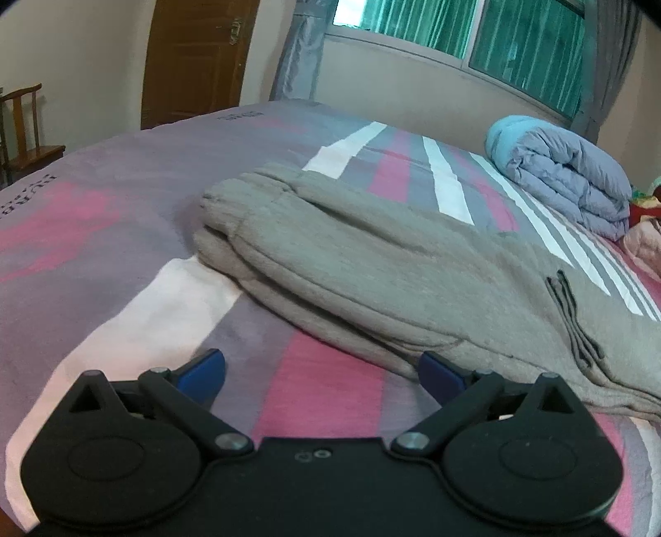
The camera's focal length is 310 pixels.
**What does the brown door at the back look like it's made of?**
It looks like it's made of wood.

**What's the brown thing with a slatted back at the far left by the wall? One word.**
Chair

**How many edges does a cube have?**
12 edges

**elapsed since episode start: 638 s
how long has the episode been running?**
It has been running for 638 s.

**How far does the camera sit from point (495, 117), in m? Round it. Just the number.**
1.37

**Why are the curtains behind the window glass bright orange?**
They aren't orange, the curtains behind the glass look green.

